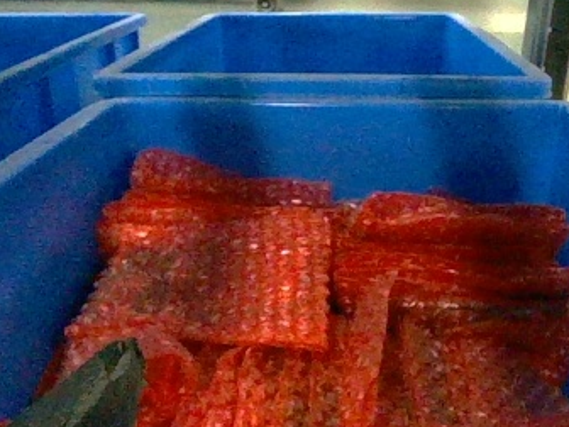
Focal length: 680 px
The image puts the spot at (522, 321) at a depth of 0.382 m.
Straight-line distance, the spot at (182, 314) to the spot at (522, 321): 0.192 m.
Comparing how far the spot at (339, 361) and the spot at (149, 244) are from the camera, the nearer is the spot at (339, 361).
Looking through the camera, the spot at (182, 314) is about 0.363 m away.
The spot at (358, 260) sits 0.405 m from the camera.
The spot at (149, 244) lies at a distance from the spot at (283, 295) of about 0.104 m.
